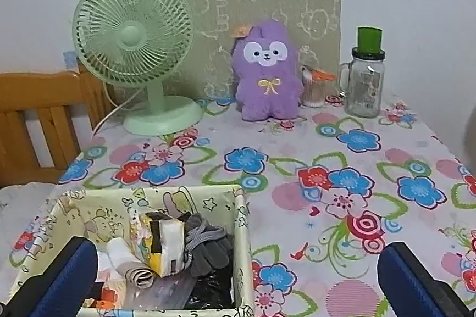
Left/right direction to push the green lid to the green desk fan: left.
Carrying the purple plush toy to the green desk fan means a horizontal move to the left in the frame.
